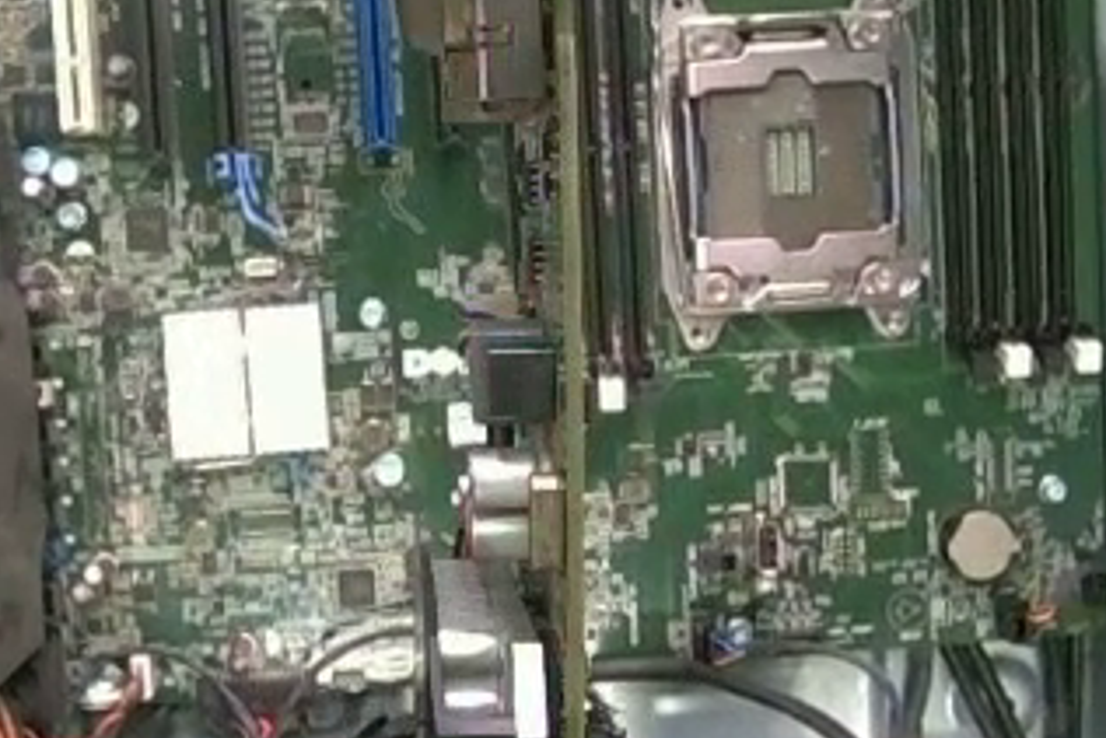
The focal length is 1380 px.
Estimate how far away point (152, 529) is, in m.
0.394
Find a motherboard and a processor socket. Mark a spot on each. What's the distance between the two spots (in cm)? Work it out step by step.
Motherboard: pixel (278, 229), depth ≈ 38.9 cm
Processor socket: pixel (785, 113), depth ≈ 39.1 cm
Gap in the image plane ≈ 14.7 cm
Depth gap = 39.1 − 38.9 = 0.2 cm
Distance = √(gap in the image plane² + depth gap²) = √(14.7² + 0.2²) = 14.7 cm
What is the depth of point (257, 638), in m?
0.397
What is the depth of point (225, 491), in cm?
39.3
